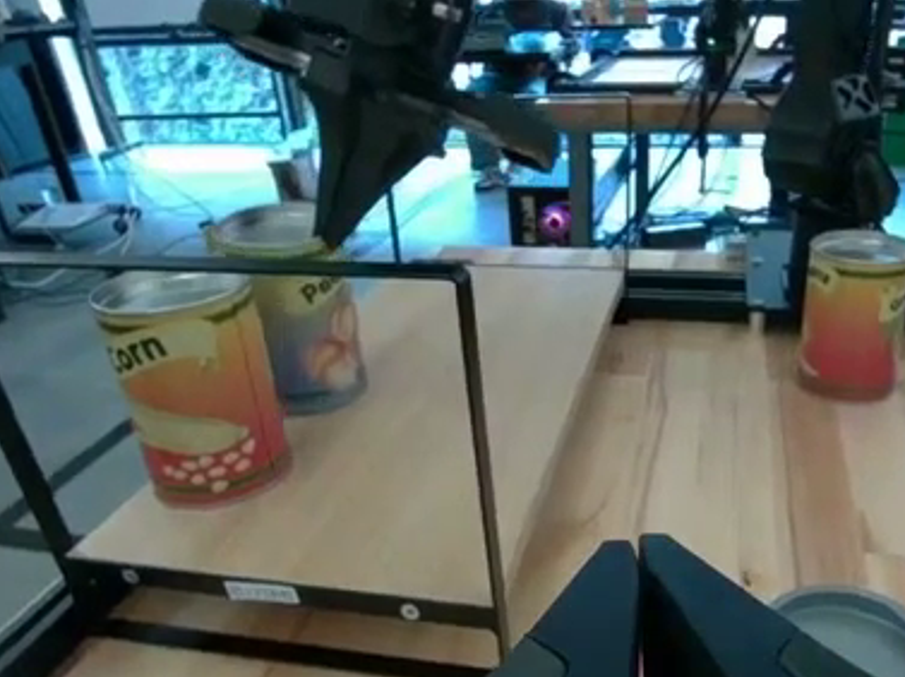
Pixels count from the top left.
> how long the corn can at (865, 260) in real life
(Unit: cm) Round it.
11
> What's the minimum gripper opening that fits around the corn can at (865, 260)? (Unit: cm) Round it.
6
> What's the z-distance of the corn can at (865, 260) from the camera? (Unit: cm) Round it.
48
